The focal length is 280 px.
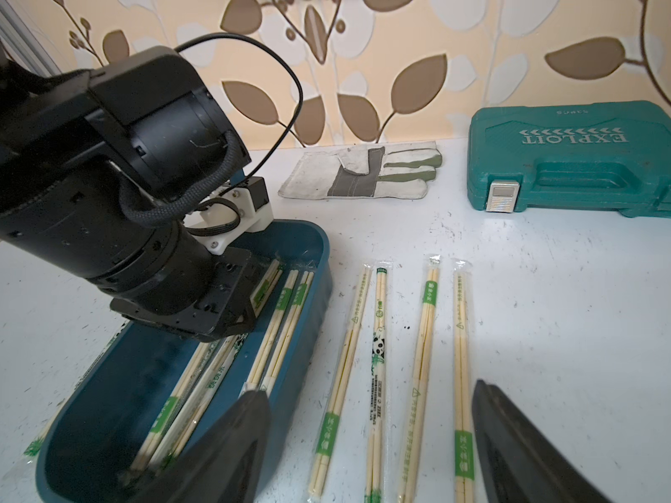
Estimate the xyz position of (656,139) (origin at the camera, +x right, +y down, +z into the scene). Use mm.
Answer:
(379, -123, 290)

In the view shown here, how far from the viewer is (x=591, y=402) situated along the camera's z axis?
0.654ft

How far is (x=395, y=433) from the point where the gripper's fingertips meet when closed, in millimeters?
158

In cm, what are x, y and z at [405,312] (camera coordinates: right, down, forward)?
(7.5, 5.9, 29.0)

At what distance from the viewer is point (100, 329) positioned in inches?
14.90

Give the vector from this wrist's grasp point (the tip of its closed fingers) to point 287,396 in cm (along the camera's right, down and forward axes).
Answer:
(-4.7, 5.7, 13.2)

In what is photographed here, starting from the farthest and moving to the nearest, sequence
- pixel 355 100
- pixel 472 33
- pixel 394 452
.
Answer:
pixel 355 100
pixel 472 33
pixel 394 452

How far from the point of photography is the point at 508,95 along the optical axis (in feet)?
1.434

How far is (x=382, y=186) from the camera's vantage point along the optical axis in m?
0.432

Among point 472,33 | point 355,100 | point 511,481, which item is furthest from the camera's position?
point 355,100

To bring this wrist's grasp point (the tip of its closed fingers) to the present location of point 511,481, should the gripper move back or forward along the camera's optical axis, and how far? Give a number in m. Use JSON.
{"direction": "back", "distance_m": 0.023}

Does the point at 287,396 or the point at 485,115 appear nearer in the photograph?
the point at 287,396

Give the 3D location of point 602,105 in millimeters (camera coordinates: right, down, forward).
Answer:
(375, -191, 354)

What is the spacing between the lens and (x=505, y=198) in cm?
32.6

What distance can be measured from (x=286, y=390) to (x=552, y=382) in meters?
0.215

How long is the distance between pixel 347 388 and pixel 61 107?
0.818ft

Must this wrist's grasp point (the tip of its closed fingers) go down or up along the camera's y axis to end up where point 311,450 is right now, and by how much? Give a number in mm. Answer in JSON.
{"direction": "down", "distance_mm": 99}

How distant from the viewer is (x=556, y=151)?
31.7 cm

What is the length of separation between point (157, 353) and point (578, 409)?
0.373 metres

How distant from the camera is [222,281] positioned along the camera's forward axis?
0.240 meters

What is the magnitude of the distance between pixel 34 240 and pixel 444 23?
20.08 inches

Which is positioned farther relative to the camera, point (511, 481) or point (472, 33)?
point (472, 33)

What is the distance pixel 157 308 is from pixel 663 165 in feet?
1.632

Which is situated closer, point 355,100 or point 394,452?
point 394,452

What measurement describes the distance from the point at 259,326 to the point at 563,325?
0.986 ft

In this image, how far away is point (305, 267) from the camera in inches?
13.82

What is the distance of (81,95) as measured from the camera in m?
0.140
